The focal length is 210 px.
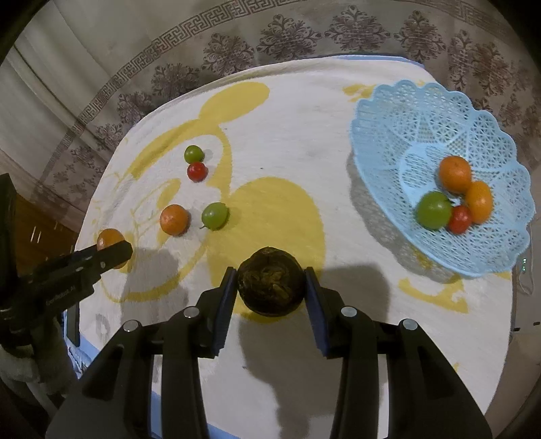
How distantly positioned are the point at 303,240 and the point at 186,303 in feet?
0.496

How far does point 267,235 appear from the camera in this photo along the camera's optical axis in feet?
0.699

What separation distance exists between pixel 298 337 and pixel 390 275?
97mm

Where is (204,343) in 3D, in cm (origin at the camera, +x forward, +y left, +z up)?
(6.1, 2.2, -4.3)

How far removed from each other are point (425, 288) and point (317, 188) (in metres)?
0.146

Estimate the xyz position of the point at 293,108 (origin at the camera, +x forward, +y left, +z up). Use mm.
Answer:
(274, -37, 167)

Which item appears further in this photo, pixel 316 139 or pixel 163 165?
pixel 163 165

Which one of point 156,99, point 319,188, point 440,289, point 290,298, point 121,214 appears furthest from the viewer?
point 156,99

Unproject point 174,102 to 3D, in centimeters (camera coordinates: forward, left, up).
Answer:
(43.0, 24.0, 30.6)

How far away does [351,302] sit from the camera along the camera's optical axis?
15.7 centimetres

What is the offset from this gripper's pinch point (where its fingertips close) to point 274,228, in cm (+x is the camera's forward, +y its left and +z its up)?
(8.4, -0.5, 3.0)

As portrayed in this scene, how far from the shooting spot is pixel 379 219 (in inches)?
6.80

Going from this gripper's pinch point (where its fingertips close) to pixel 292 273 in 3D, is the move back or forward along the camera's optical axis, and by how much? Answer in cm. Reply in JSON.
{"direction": "back", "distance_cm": 2.5}

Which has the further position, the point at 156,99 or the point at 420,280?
the point at 156,99

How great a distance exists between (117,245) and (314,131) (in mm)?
252

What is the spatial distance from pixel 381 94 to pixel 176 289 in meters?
0.324

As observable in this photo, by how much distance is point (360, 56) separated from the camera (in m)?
0.294

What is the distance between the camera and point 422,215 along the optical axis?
14.3 cm

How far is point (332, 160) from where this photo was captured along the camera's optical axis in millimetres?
216

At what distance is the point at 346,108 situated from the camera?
233mm

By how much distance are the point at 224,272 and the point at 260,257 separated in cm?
11.6

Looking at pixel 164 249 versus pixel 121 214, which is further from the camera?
pixel 121 214

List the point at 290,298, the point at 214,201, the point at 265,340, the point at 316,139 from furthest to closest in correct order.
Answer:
the point at 214,201 > the point at 316,139 > the point at 265,340 > the point at 290,298

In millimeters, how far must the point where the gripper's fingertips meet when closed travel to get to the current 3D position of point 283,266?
28

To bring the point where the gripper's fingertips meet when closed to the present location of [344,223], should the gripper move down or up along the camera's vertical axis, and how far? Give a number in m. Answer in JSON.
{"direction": "up", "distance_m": 0.035}

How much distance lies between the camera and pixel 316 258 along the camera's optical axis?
0.185 meters

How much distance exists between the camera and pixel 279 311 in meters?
0.106
